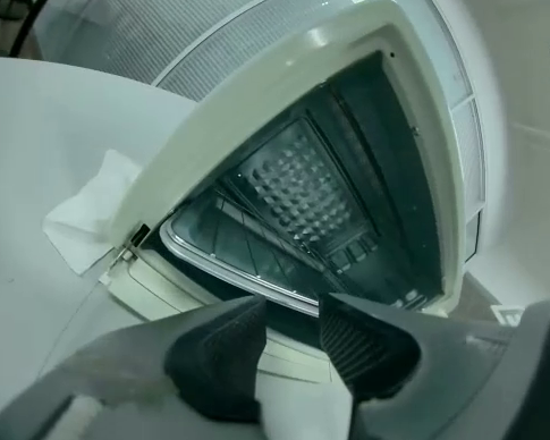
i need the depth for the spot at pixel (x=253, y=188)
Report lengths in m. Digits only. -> 0.338
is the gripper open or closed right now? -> It's open, with a gap between the two black fingertips.
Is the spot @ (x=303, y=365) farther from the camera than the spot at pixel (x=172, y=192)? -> Yes
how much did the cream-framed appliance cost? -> I can't tell its price from the photo.
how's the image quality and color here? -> It's a bit soft, with a greenish tint and wide-angle distortion.
